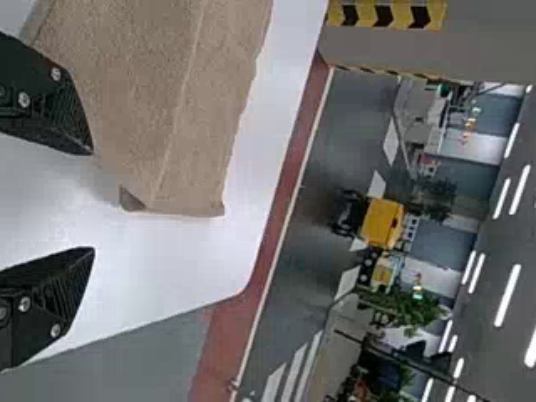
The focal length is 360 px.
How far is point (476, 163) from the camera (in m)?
12.790
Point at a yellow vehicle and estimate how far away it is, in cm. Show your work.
Pixel: (371, 220)
Edges: (363, 239), (378, 198)
Size in pixels = √((378 − 363)² + (239 − 198)²) = 44 px
True size ≈ 54.3 cm
Distance = focal length × true size ÷ size in pixels = 360 × 54.3 ÷ 44 = 444.3 cm
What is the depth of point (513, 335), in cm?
603.1
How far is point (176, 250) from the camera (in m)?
0.412
